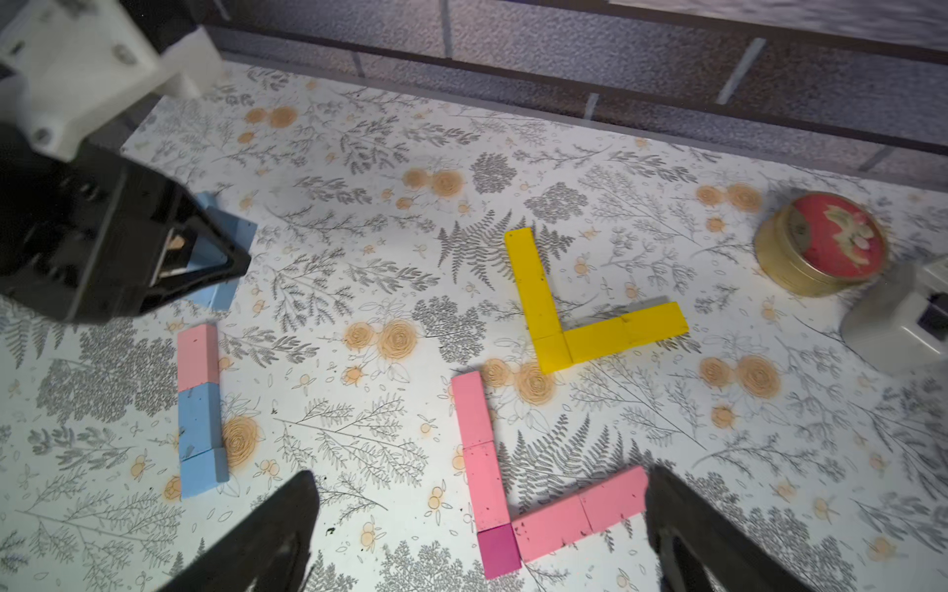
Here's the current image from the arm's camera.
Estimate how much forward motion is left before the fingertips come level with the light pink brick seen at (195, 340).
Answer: About 22.2 centimeters, forward only.
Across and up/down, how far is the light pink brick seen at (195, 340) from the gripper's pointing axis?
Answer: It's 29.3 centimeters to the left and 10.0 centimeters down in the gripper's frame.
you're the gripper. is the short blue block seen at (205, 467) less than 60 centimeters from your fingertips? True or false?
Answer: true
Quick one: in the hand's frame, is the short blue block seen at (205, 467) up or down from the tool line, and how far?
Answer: It's 17.0 centimeters down.
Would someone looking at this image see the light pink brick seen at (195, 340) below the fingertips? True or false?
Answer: False.
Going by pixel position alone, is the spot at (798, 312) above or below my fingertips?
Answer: The spot at (798, 312) appears above the fingertips in the photo.
